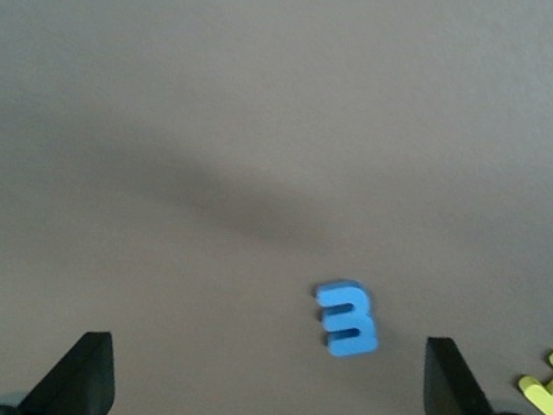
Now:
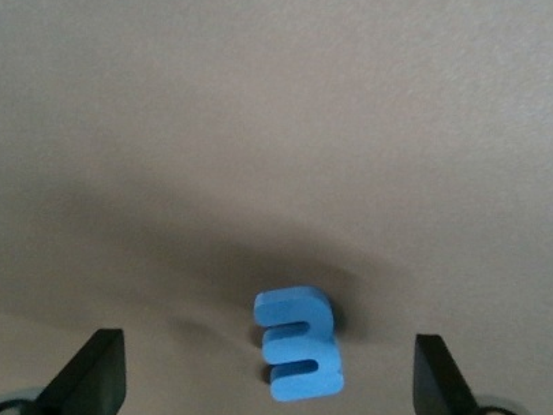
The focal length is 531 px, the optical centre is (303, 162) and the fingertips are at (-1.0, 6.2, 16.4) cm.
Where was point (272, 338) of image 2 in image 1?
[329, 315]
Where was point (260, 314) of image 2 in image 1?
[321, 300]
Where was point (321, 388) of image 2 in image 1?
[363, 347]
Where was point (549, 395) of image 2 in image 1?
[519, 353]
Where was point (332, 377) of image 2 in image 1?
[369, 340]
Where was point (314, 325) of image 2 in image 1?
[357, 306]
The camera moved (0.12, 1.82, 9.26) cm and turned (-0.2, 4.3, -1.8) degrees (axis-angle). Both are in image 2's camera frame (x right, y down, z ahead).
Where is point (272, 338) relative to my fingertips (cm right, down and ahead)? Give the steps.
In image 1: (329, 315)
Lens distortion: small
Without the rotation = (329, 315) rotated by (0.2, -4.3, 1.8) degrees = (284, 313)
Shift in y = 313 - 338 = -25 px
Pixels from centre = 313 - 162 = 151 px
Depth = (focal length * move down - pixels from centre * move ahead) / shift = (531 * 1.82 - 151 * 9.26) / (-25) = (966.42 - 1398.26) / (-25) = -431.84 / (-25) = 17.3 cm
Right of the camera = (x - centre x) * depth / focal length = (272 - 303) * 17.3 / 531 = -1.0 cm
Down from the camera = (y - centre y) * depth / focal length = (338 - 162) * 17.3 / 531 = 5.7 cm
Offset = (right, down, depth) - fingertips = (-1.0, 5.7, 17.3) - (-1.0, 6.2, 16.4) = (0.0, -0.5, 0.9) cm
If I closed now, would that point be between the fingertips? maybe
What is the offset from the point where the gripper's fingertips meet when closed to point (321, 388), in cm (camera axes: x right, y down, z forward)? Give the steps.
In image 1: (363, 347)
Lens distortion: small
Without the rotation = (363, 347) rotated by (0.2, -4.3, 1.8) degrees = (317, 345)
Shift in y = 345 - 388 = -43 px
Pixels from centre = 345 - 162 = 183 px
Depth = (focal length * move down - pixels from centre * move ahead) / shift = (531 * 1.82 - 183 * 9.26) / (-43) = (966.42 - 1694.58) / (-43) = -728.16 / (-43) = 16.9 cm
Right of the camera = (x - centre x) * depth / focal length = (321 - 303) * 16.9 / 531 = 0.6 cm
Down from the camera = (y - centre y) * depth / focal length = (388 - 162) * 16.9 / 531 = 7.2 cm
Offset = (right, down, depth) - fingertips = (0.6, 7.2, 16.9) - (-1.0, 6.2, 16.4) = (1.6, 1.0, 0.5) cm
If I closed now, would that point be between the fingertips? maybe
